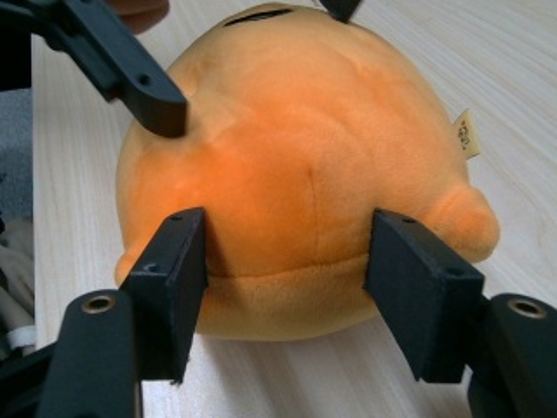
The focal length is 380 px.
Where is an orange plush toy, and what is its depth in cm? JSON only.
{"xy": [321, 143], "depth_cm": 8.5}
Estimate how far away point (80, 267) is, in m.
0.195
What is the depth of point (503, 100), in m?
0.247
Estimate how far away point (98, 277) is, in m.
0.190
